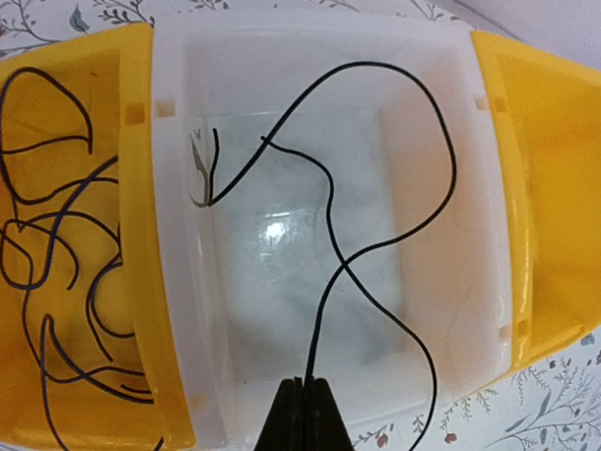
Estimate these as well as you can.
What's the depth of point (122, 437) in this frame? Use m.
0.114

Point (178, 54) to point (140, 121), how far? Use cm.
2.5

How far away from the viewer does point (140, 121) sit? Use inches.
3.5

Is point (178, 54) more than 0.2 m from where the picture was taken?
No.

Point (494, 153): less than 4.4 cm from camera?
No.

